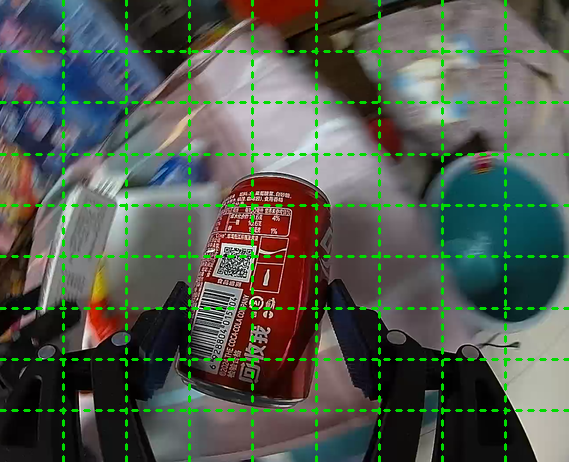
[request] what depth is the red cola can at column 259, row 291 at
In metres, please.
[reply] 0.094 metres
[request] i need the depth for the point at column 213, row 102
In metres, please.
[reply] 0.405 metres
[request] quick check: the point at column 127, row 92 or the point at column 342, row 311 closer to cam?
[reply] The point at column 342, row 311
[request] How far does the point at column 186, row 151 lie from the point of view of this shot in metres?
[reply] 0.343 metres
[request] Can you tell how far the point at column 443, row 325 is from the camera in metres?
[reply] 0.185 metres
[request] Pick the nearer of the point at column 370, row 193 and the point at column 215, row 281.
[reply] The point at column 215, row 281
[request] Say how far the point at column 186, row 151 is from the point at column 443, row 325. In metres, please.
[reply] 0.362 metres
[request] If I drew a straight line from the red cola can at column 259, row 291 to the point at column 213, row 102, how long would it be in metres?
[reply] 0.405 metres
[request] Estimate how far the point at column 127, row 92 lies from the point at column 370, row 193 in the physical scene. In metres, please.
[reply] 0.536 metres
